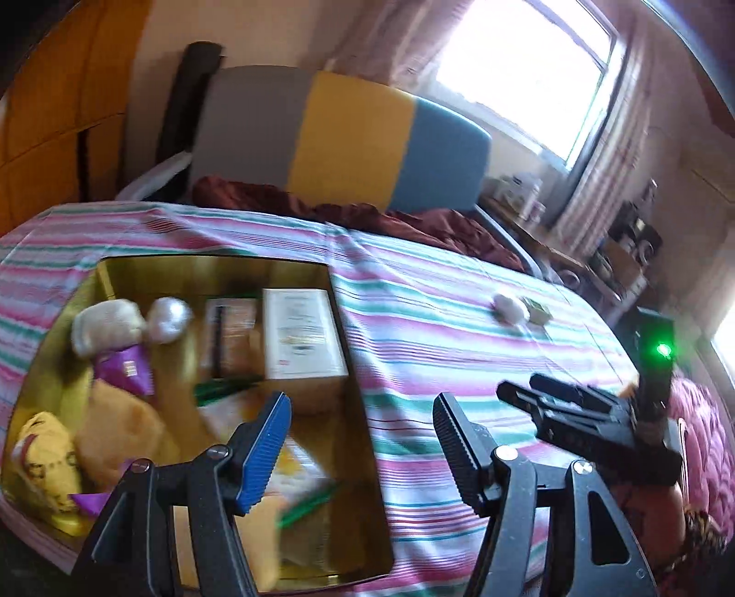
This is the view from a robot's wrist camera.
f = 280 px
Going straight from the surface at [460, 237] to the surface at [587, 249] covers 1.378 metres.
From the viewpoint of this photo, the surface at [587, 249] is 1.370 metres away.
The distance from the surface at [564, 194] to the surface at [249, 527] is 2.045 metres.
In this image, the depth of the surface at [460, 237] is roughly 0.748 metres.
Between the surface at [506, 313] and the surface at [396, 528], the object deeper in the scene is the surface at [506, 313].
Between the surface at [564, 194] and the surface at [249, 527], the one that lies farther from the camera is the surface at [564, 194].
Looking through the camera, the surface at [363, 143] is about 0.839 metres away.
